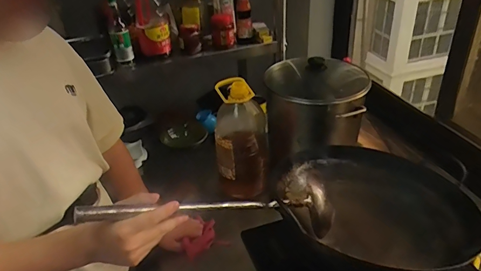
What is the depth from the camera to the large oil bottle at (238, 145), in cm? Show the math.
Edge pixels: (242, 78), (241, 198)
True size across the line of sight ≈ 35.3 cm
Size in the image = √((242 - 241)² + (198 - 78)²) = 120 px
Focal length ≈ 380 px
Distance from the camera = focal length · true size / size in the image = 380 · 35.3 / 120 = 111.8 cm
